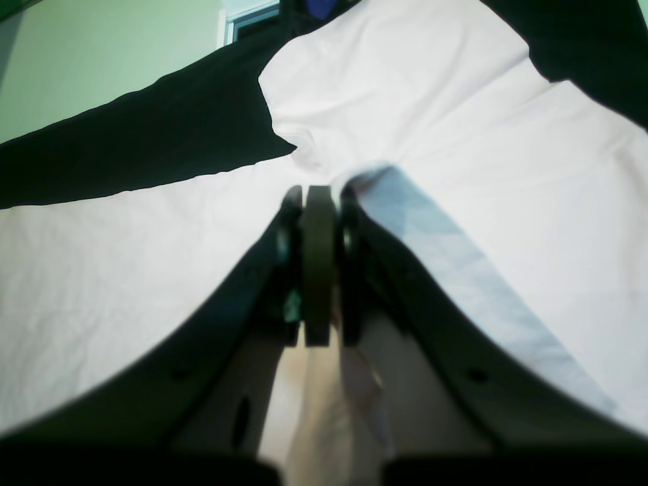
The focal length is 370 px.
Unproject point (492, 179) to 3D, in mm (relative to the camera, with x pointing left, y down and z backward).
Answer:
(-117, -44, -256)

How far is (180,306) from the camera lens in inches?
12.28

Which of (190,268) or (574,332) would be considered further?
(190,268)

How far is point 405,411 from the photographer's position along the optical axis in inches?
2.87

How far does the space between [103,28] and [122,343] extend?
414 mm

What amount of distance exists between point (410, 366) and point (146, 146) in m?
0.392

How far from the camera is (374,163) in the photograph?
284mm

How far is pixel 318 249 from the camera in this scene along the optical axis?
0.306ft

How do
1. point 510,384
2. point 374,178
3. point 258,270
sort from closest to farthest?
point 510,384, point 258,270, point 374,178

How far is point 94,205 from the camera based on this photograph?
0.385 metres

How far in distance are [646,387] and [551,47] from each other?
9.25 inches

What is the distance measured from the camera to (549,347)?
21.5cm

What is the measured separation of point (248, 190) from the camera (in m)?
0.324

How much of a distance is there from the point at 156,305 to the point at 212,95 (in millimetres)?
211

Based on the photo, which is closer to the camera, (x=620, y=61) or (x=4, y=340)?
(x=620, y=61)

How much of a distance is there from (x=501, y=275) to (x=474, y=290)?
0.78 inches

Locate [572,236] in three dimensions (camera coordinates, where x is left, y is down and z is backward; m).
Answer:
(-0.155, -0.004, -0.229)

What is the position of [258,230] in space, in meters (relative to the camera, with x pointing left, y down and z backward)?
(0.055, -0.010, -0.308)

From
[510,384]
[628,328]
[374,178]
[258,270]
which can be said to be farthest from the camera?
[374,178]

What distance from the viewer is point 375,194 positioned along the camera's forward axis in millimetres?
279

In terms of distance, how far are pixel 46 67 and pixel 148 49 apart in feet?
0.596

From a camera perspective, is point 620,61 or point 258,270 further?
point 620,61

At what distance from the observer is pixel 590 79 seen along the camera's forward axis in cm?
25.4
